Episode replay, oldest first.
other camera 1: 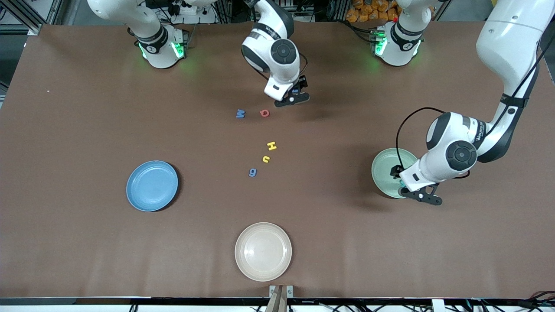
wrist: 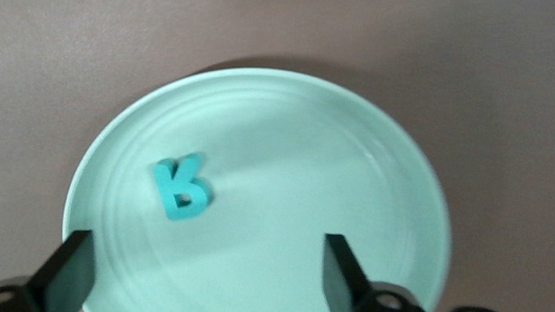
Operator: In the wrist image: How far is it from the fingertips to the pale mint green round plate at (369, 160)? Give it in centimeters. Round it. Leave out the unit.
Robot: 10
